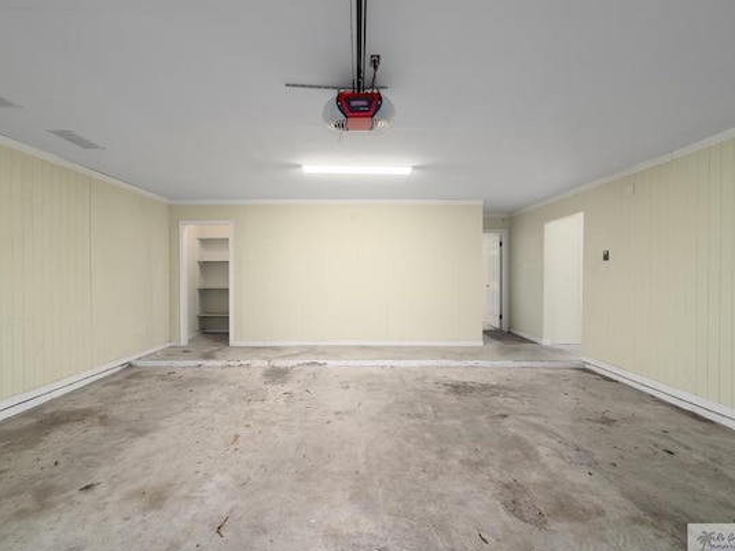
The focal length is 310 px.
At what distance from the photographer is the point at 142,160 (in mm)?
3513

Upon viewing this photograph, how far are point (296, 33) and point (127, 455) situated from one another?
10.2ft

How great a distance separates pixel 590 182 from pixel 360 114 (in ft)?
13.9

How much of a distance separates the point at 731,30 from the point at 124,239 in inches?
243

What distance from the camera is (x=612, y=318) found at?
4.42 metres

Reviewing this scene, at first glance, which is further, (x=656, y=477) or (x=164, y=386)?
(x=164, y=386)

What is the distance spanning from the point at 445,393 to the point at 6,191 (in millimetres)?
4985

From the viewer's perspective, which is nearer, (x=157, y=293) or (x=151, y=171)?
(x=151, y=171)

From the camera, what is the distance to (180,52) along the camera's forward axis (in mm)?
1795

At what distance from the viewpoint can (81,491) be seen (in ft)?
6.17

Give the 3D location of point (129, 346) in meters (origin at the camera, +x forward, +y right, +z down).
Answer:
(4.53, -3.61, 1.08)

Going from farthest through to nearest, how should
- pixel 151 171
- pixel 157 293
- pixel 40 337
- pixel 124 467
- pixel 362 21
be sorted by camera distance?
pixel 157 293, pixel 151 171, pixel 40 337, pixel 124 467, pixel 362 21

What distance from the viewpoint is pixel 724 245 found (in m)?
3.14

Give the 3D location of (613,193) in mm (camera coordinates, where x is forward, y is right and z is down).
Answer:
(4399, 3242, -1094)

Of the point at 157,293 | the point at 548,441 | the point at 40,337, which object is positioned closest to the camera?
the point at 548,441

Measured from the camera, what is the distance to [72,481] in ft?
6.46

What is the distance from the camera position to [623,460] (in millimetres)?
2430

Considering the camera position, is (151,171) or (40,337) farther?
(151,171)

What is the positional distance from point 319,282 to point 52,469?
4059 mm

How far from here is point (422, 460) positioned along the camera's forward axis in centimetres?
234

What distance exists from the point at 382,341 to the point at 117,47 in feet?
16.5

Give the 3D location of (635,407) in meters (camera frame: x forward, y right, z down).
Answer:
(3.41, 2.75, 1.37)

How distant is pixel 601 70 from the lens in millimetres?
2093
